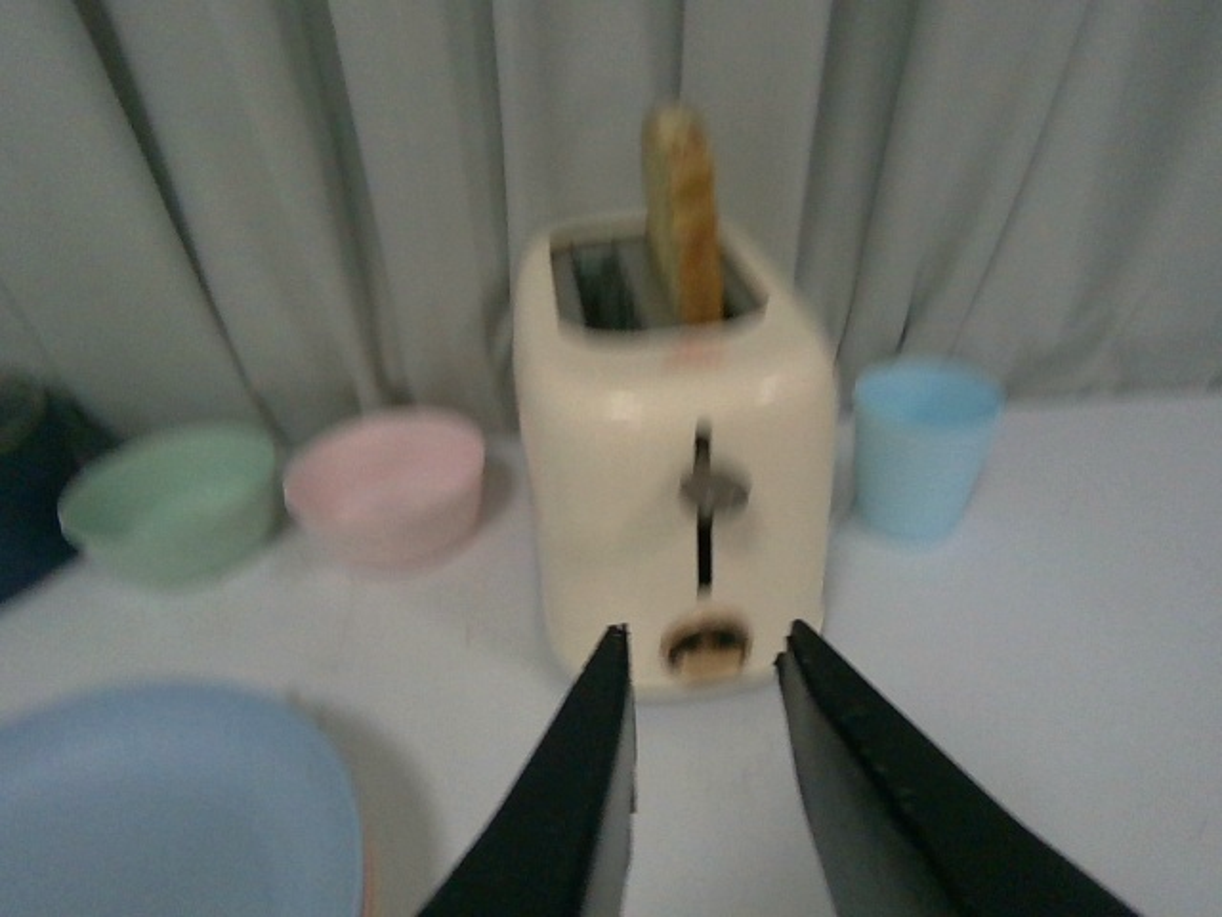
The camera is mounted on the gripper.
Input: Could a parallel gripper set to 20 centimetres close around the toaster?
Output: Yes
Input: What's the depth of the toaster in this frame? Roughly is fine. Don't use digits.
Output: Twenty-seven centimetres
